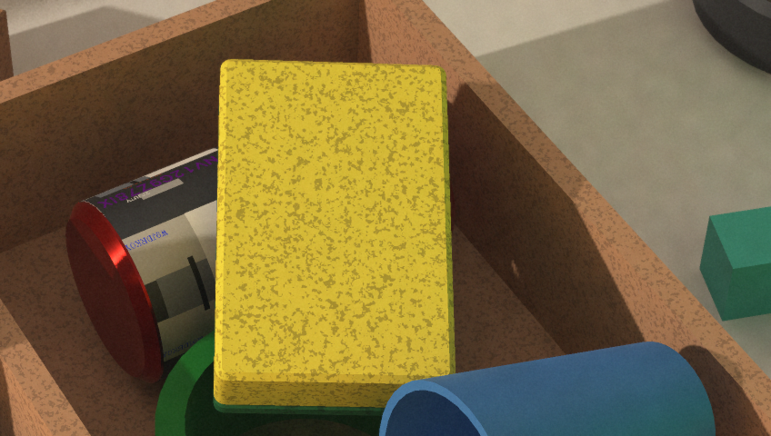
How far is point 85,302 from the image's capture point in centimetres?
81.6

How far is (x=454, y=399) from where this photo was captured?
673 mm

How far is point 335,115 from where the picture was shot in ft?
2.482

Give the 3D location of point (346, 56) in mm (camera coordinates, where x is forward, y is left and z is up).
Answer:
(882, 14, 60)

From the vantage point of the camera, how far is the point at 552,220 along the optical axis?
79.5cm

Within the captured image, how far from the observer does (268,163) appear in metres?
0.746

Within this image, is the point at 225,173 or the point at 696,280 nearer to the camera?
the point at 225,173

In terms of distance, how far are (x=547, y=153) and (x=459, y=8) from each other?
17.4 cm

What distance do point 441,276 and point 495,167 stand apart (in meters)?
0.094

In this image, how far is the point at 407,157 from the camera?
0.752m

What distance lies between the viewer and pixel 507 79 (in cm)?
92.4

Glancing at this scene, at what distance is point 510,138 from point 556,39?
15.0cm

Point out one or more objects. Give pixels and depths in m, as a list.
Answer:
- sponge (331, 235): 0.737 m

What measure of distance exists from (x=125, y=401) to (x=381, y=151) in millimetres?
133

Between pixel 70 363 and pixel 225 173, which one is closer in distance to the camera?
pixel 225 173

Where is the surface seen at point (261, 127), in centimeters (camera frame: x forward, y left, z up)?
(75.2, 4.0, 2.9)

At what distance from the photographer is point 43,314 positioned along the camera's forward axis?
0.830 meters

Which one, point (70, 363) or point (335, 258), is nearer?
point (335, 258)
